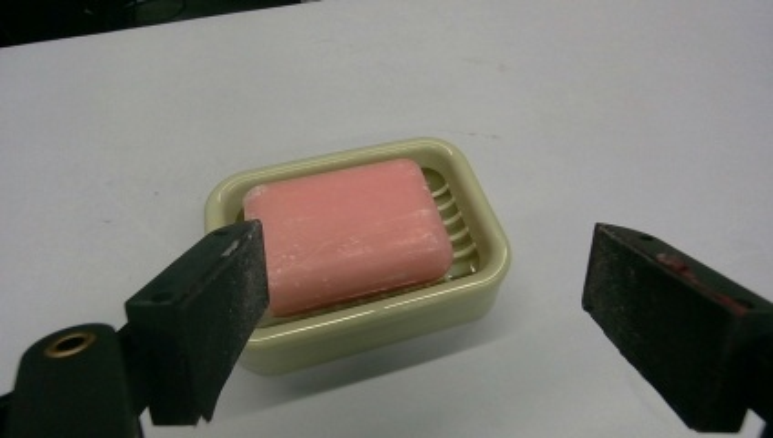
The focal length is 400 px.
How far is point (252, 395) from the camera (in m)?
0.159
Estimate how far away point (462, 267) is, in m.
0.173
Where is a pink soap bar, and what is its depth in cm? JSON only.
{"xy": [356, 238], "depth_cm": 14.9}
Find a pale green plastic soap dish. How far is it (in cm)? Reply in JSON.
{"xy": [290, 344], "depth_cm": 14.3}
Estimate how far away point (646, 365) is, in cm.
7.6
